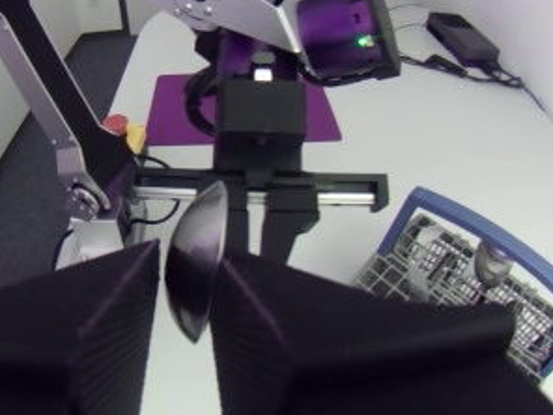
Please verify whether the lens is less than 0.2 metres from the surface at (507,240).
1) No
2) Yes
1
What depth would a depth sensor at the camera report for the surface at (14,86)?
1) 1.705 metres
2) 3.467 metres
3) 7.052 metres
1
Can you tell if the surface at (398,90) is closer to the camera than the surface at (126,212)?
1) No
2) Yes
1
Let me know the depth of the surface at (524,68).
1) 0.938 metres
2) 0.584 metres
1
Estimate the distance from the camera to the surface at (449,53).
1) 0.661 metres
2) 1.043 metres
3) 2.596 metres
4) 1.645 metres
2
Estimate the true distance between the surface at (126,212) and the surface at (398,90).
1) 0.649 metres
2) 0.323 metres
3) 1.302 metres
1
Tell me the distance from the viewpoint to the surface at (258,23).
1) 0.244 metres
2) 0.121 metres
1
